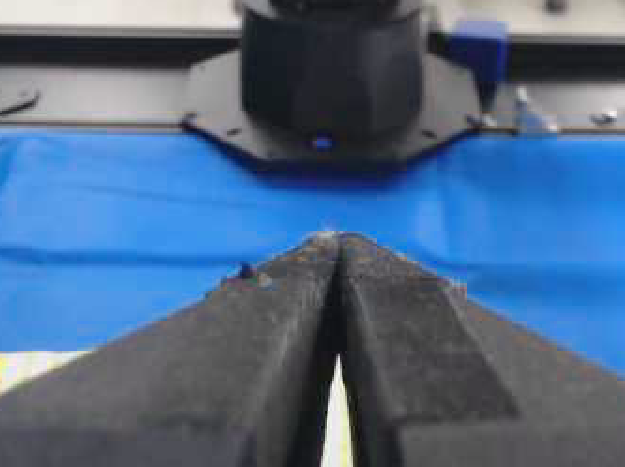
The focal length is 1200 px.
**What distance is pixel <518, 62> from the camera at? (in inches) A rough figure will do. Answer in JSON.**
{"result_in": 37}

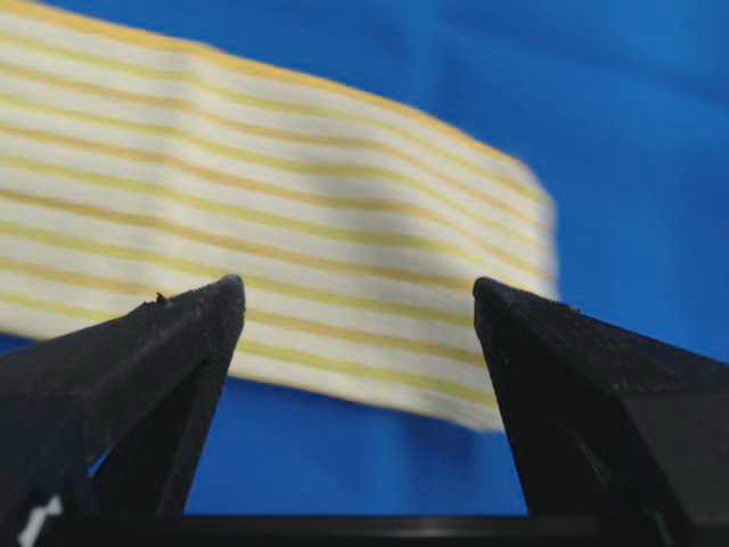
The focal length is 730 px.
**What distance is the rectangular thin yellow-and-white checked towel at <263, 218> from the camera at? (in inches) A rough figure will do. Answer in JSON.**
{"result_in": 12}

